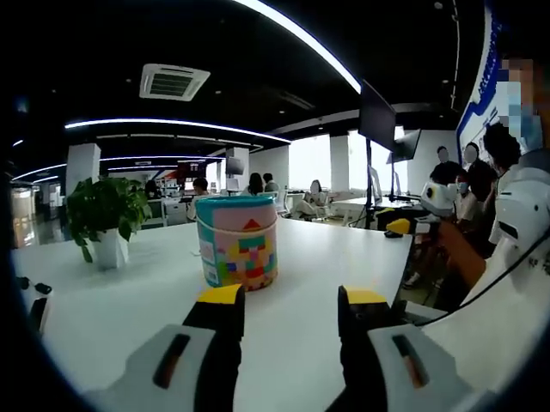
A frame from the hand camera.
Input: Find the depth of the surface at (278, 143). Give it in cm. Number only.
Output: 611.9
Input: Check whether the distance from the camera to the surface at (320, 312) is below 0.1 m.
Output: no
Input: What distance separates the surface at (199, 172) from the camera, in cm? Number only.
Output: 322.2
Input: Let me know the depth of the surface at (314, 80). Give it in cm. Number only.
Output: 257.5
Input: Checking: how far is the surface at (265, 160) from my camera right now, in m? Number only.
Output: 6.520
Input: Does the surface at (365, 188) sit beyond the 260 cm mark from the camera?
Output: yes
